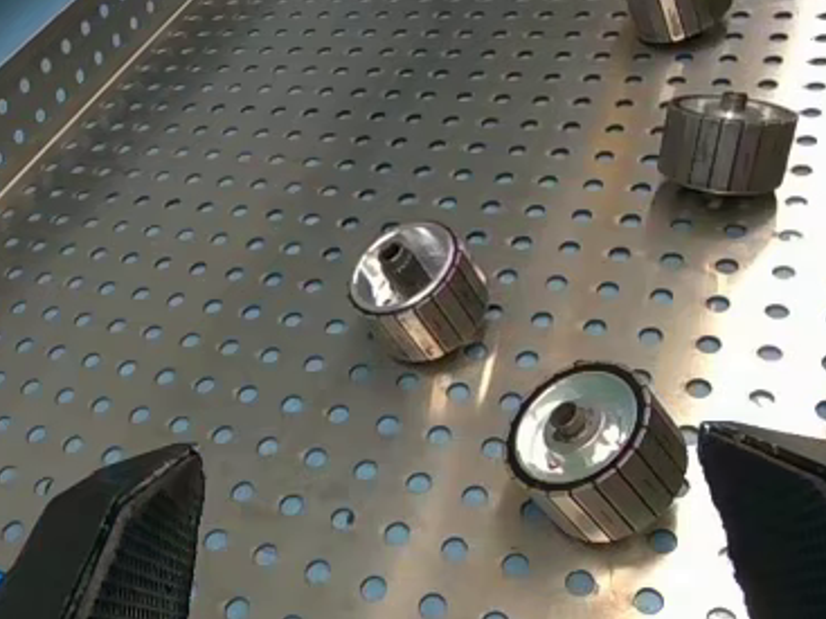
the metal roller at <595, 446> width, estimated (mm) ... 35
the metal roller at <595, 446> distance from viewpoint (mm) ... 206
